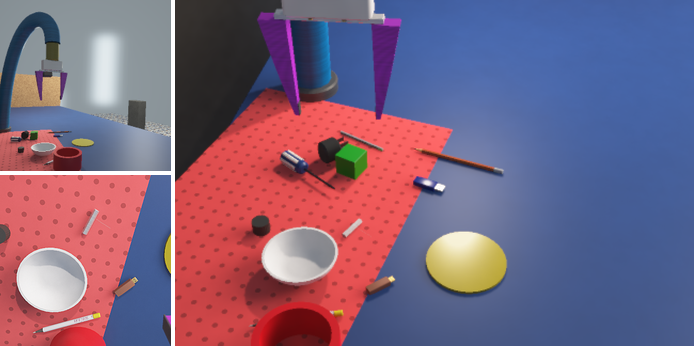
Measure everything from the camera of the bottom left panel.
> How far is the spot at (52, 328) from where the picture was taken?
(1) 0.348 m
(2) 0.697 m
1
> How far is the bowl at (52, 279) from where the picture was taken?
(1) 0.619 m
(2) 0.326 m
2
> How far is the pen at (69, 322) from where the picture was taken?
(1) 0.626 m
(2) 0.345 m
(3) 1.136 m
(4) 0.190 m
2
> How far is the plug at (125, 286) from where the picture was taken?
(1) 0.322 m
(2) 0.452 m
1
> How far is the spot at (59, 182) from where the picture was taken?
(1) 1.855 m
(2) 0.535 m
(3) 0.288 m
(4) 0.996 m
3
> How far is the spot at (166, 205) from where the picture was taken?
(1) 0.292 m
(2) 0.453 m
1
